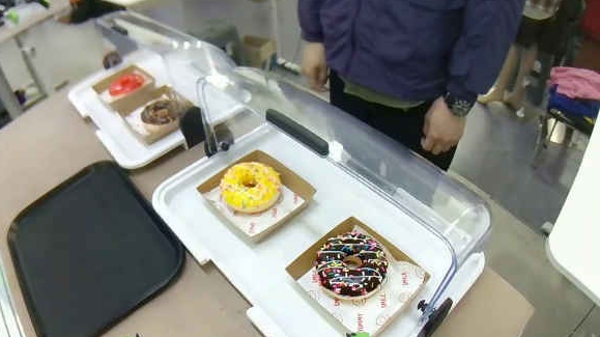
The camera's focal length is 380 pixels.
viewer distance to the yellow donut at 251,185 ... 57 cm.
viewer distance to the black tray ... 56 cm.
viewer distance to the sprinkled donut at 343,281 ... 45 cm.
width of the sprinkled donut at 343,281 in scene ... 9 cm.
est. distance the yellow donut at 251,185 to the sprinkled donut at 343,281 ... 21 cm.
the yellow donut at 251,185 width estimate ... 9 cm.
